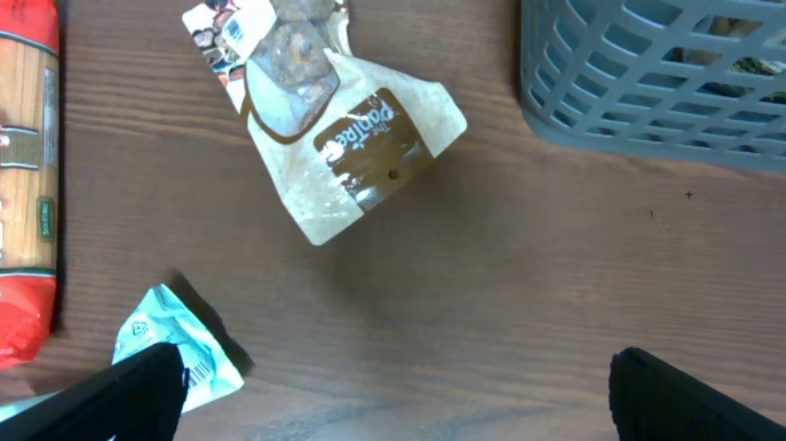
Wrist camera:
How far must I translate sideways so my jaws align with the brown-and-white snack packet seen at column 352, row 123 in m? Positive means right. Answer: -0.033
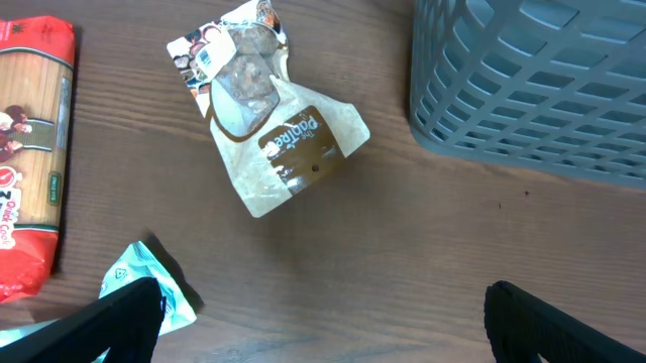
How far must I translate sideways so my jaws align with the red spaghetti packet seen at column 36, row 38 in m? Use signs: + is right. Answer: -0.295
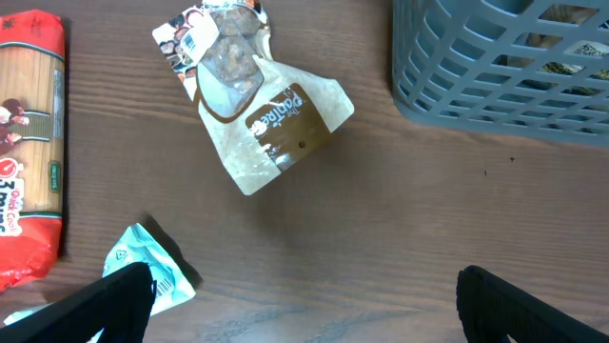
How far must I translate sideways so my jaws align with the brown-and-white snack packet seen at column 273, row 109 in m? Count right as positive. Answer: -0.033
